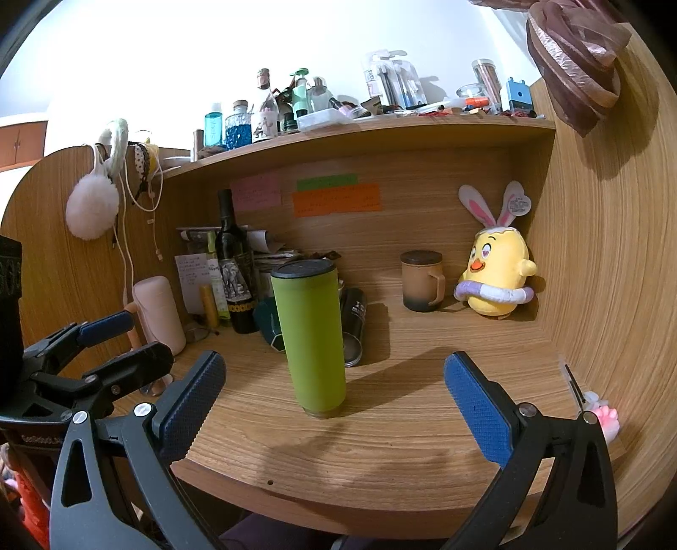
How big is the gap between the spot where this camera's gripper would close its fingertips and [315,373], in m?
0.15

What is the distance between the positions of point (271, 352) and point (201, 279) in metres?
0.25

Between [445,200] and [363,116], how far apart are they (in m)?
0.29

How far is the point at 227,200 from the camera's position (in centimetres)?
46.1

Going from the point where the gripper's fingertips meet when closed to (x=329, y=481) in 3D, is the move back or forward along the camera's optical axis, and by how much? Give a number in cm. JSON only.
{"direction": "forward", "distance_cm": 6.6}

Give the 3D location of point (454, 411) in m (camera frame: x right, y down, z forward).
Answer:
(0.144, 0.155, 0.259)

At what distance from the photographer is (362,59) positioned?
1.396 feet

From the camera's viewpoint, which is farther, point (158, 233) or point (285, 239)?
point (285, 239)

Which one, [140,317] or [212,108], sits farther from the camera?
[212,108]

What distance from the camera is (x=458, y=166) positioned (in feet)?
1.61

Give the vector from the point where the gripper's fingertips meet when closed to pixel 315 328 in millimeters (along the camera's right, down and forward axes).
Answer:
(-18, 8, 116)

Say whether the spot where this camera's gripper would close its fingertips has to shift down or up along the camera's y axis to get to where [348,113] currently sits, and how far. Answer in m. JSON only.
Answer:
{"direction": "up", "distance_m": 0.300}

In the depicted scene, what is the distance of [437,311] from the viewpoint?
1.725ft

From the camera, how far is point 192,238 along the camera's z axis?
0.54 meters

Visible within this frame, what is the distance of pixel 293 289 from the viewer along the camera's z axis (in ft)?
0.77

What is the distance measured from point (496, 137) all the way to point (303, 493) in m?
0.58

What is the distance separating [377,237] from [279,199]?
0.850 ft

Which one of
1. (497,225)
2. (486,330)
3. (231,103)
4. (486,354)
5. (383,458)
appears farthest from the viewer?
(231,103)

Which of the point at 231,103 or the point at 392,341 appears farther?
the point at 231,103

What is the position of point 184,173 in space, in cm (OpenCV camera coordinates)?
(-29.4, -21.3, 42.4)

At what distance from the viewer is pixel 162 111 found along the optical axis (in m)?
0.62

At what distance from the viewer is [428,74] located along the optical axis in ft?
1.46

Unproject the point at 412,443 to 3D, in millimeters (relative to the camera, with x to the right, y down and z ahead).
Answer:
(83, 171, 229)

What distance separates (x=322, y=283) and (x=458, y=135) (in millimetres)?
359

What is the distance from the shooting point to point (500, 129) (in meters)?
0.30

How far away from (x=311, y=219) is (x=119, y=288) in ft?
1.51

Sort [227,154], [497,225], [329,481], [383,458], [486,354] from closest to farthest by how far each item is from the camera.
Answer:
1. [329,481]
2. [383,458]
3. [486,354]
4. [227,154]
5. [497,225]
